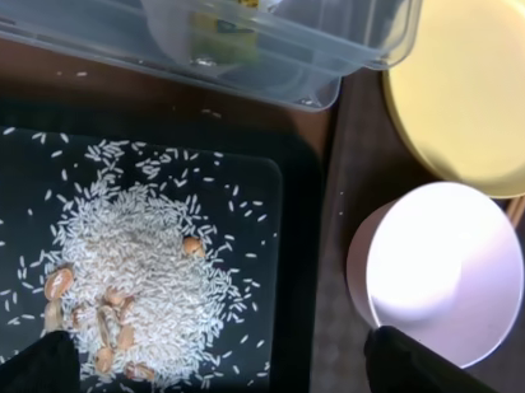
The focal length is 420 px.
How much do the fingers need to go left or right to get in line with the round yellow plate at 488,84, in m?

right by 0.220

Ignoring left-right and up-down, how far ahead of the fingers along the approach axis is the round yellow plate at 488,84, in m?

0.273

